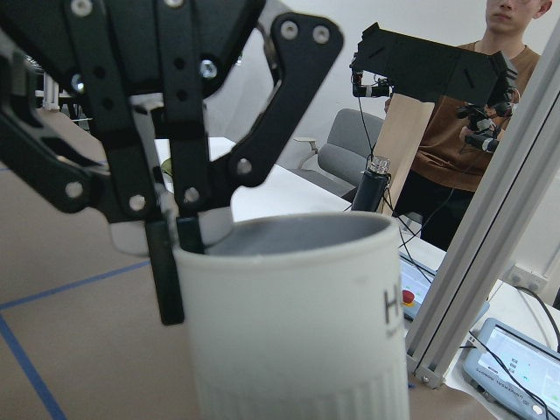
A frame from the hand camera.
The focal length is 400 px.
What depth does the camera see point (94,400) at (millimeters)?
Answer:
414 mm
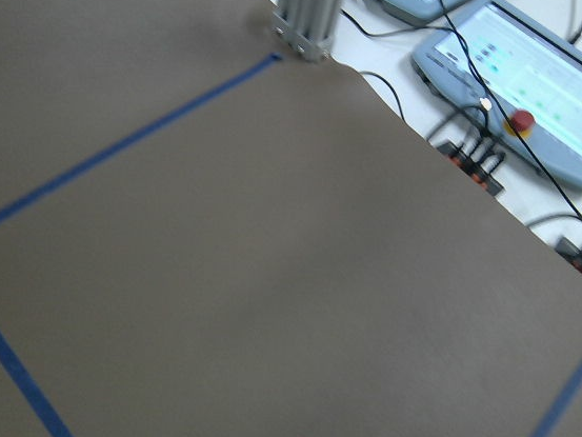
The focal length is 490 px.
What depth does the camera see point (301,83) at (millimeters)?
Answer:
502 mm
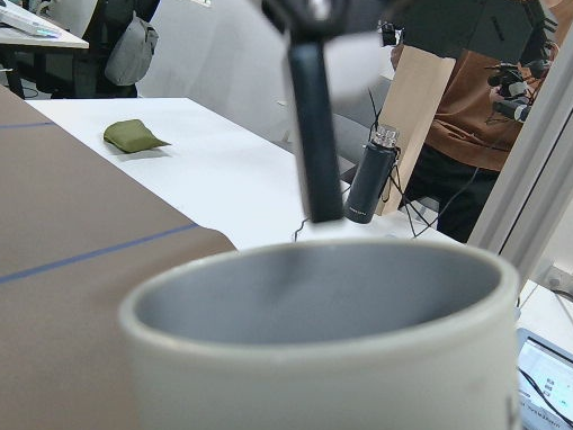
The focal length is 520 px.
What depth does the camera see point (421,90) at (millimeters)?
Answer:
1161 mm
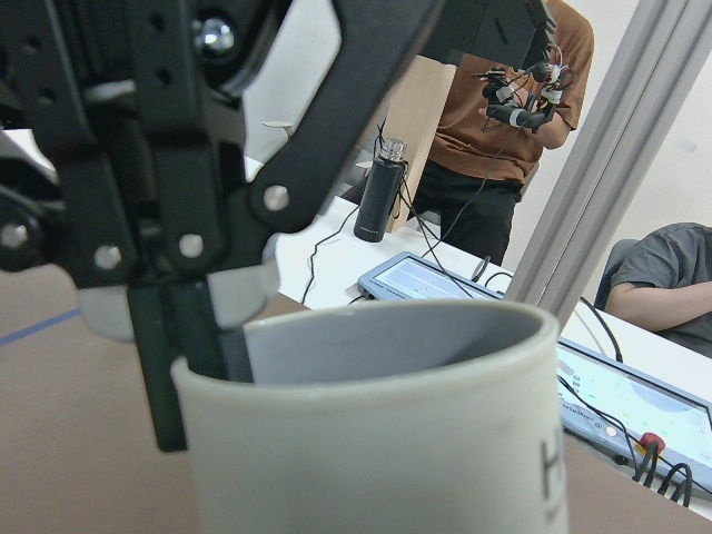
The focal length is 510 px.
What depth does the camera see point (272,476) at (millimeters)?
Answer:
92 mm
